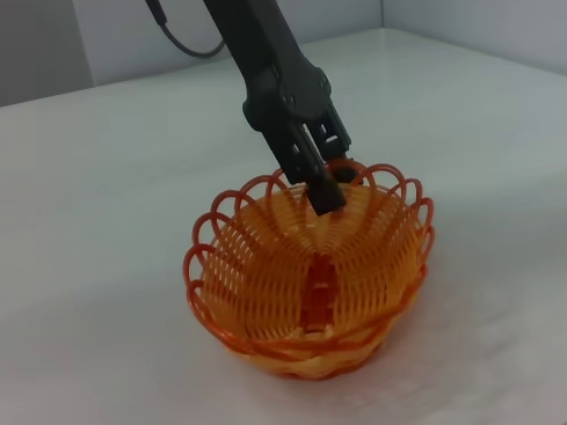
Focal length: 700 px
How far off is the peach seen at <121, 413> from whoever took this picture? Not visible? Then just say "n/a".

n/a

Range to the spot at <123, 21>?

I'd say 85.2 cm.

